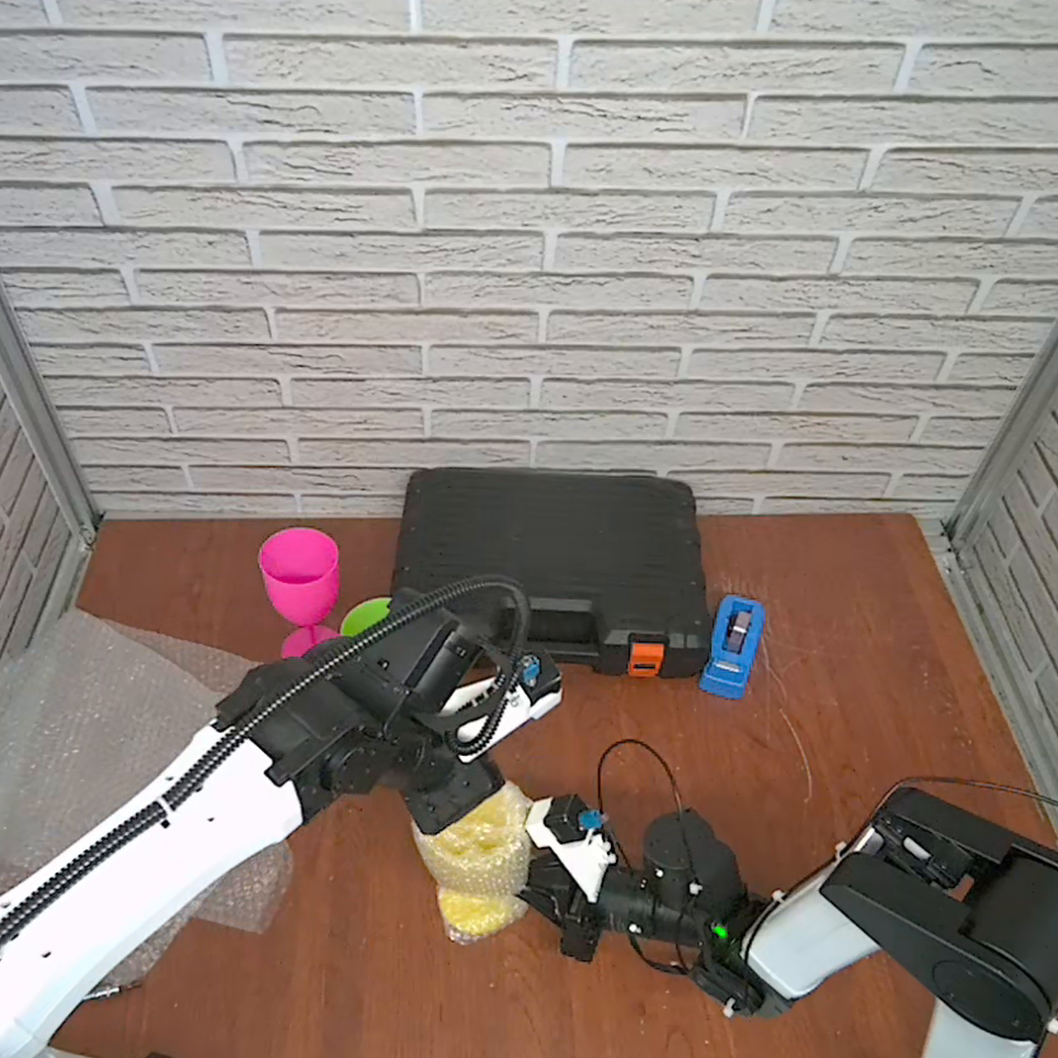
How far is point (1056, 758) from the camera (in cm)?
106.9
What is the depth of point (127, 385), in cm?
111.1
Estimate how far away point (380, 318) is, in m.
1.04
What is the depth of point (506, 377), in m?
1.10
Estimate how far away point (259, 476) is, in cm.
121.6
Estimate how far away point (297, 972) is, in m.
0.86
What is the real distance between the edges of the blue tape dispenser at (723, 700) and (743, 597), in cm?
12.4
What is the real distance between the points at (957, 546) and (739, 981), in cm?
80.7
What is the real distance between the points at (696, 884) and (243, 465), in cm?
79.7
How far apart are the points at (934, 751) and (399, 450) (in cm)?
72.5
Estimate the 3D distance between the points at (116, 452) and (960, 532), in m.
1.13
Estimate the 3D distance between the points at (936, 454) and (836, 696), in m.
0.37
